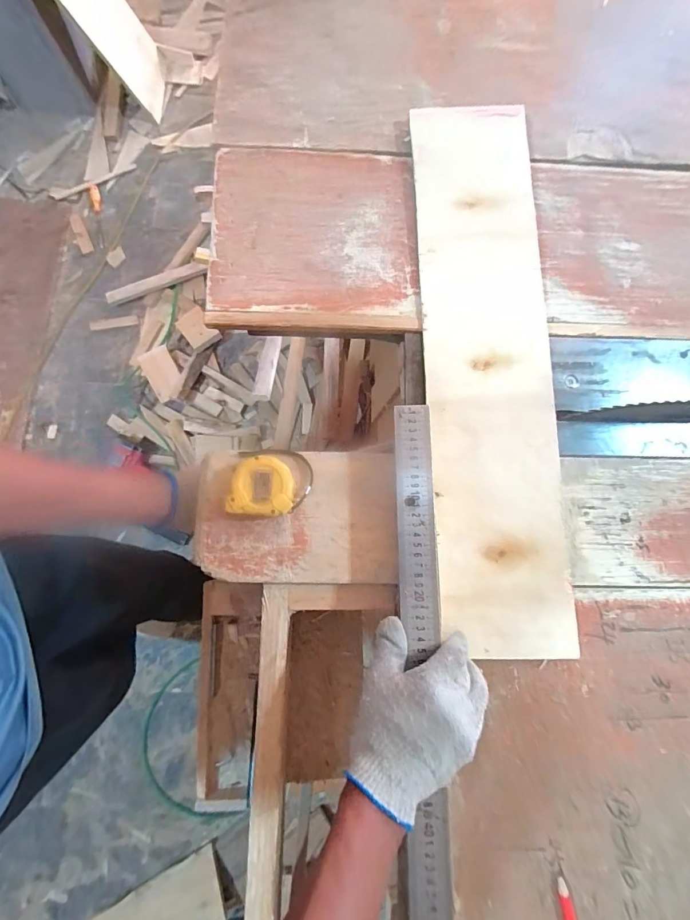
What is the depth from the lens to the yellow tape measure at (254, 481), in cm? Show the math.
Opposite edges: (228, 489), (295, 489)
Actual span across the view ≈ 7.3 cm
Span in pixels = 295 - 228 = 67 px
Focal length ≈ 400 px
Distance = focal length * actual span / span in pixels = 400 * 7.3 / 67 = 43.6 cm
